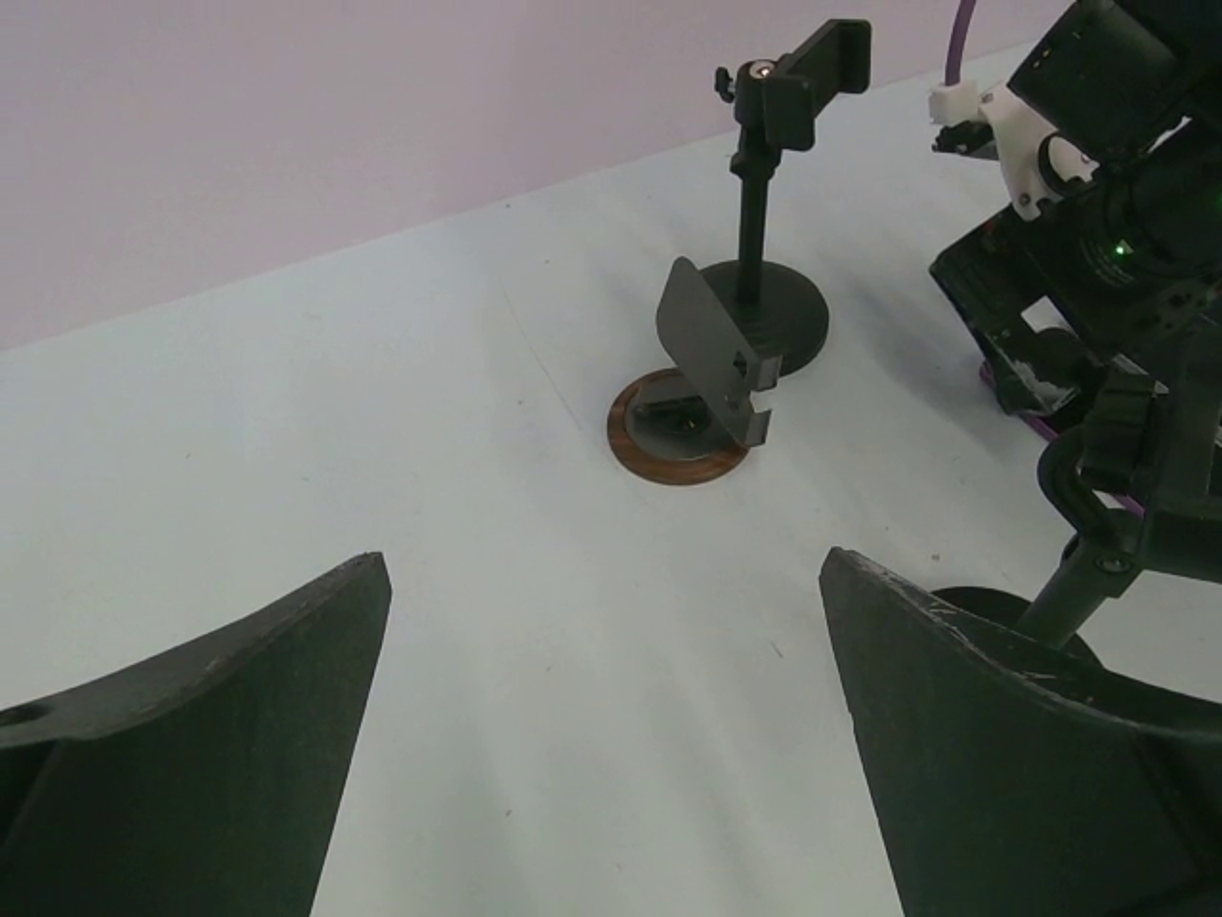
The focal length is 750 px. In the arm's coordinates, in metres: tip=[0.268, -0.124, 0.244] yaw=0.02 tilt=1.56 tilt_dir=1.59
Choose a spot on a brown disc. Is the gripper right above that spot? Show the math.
Brown disc: at (646, 467)
Going straight down, the gripper lands at: (666, 831)
Gap right in the picture ≈ -0.001 m
Gap up in the picture ≈ 0.202 m
Picture right, in the arm's axes = (cos(yaw), sin(yaw)) = (cos(0.02), sin(0.02)) = (1.000, 0.020)
Picture up, in the arm's axes = (-sin(yaw), cos(yaw)) = (-0.020, 1.000)
Move = gap right · picture right + gap up · picture up = -0.001 · (1.000, 0.020) + 0.202 · (-0.020, 1.000) = (-0.005, 0.202) m
Goal = tip + move = (0.268, -0.124) + (-0.005, 0.202) = (0.263, 0.078) m
Length of the move = √((-0.005)² + 0.202²) = 0.202 m
Lined up (within 0.02 m)? 0.202 ≥ 0.02, so no
